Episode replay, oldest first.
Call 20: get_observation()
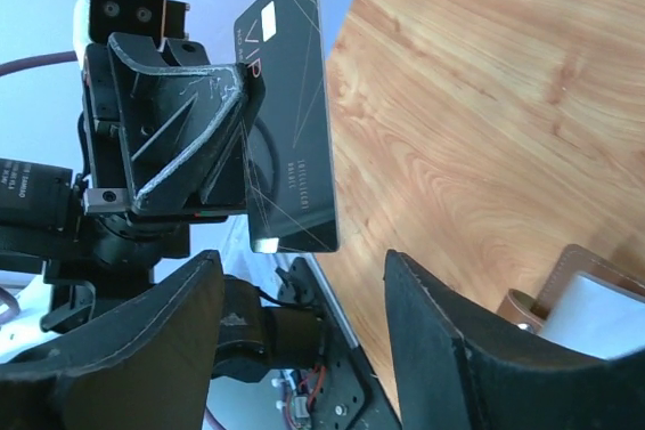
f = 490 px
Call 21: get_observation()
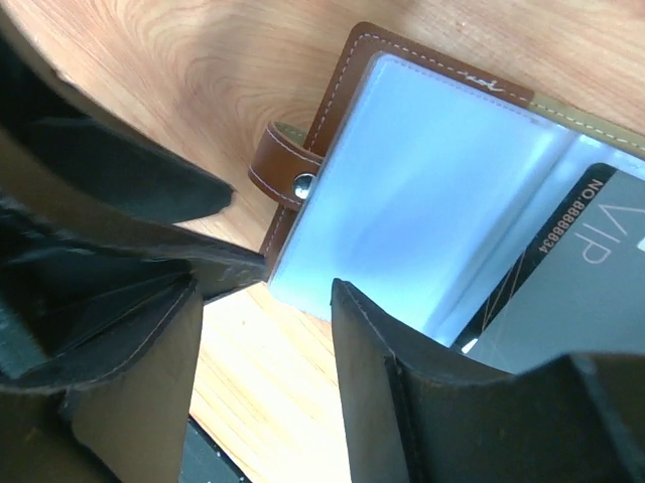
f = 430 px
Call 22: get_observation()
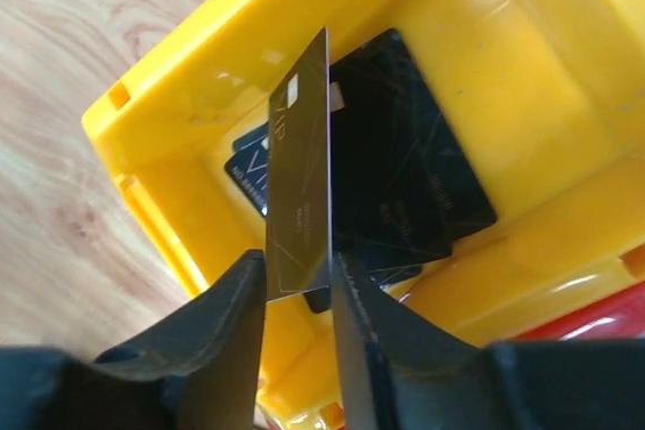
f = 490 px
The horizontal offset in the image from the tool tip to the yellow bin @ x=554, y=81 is 96 mm right.
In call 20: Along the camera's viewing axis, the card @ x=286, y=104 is 153 mm out.
